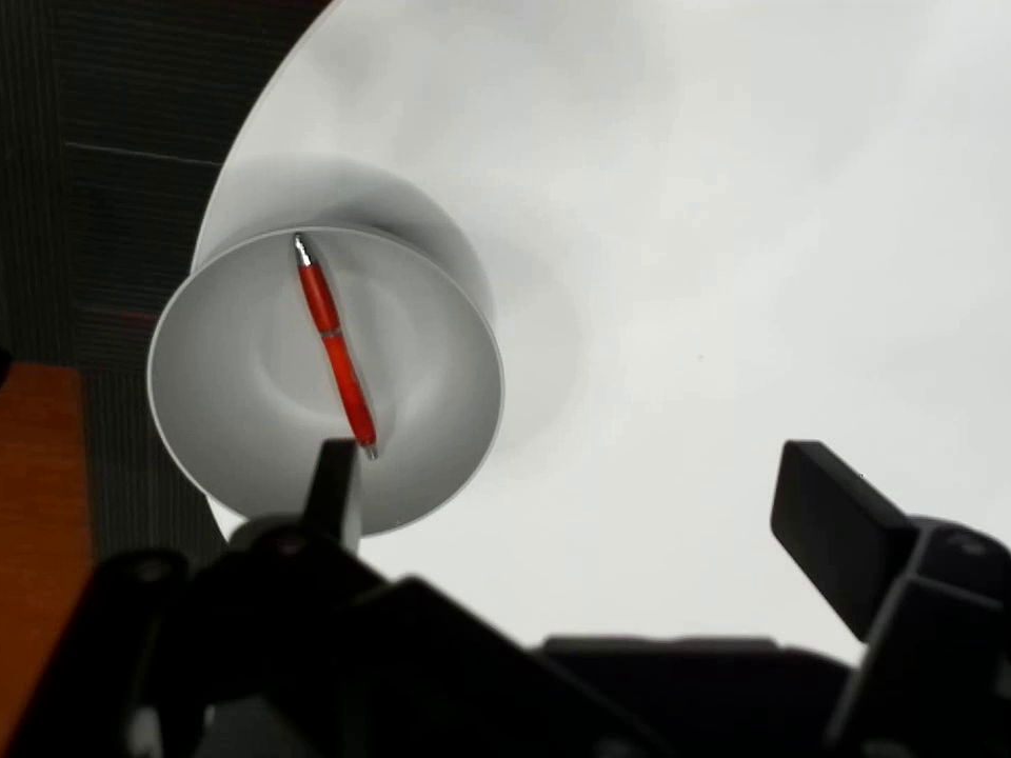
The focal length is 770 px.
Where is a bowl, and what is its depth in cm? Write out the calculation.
Position in the image: (214, 391)
Endpoints: (150, 349), (505, 405)
Span in pixels = √((505 − 150)² + (405 − 349)²) = 359 px
Actual span ≈ 17.5 cm
Depth = focal length × actual span ÷ span in pixels = 770 × 17.5 ÷ 359 = 37.5 cm
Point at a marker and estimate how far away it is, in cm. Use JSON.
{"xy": [337, 347], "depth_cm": 41.0}
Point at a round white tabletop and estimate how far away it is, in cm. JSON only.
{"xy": [667, 347], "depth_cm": 43.3}
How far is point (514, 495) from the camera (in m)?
0.478
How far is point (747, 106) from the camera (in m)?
0.375
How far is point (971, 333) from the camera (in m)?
0.428
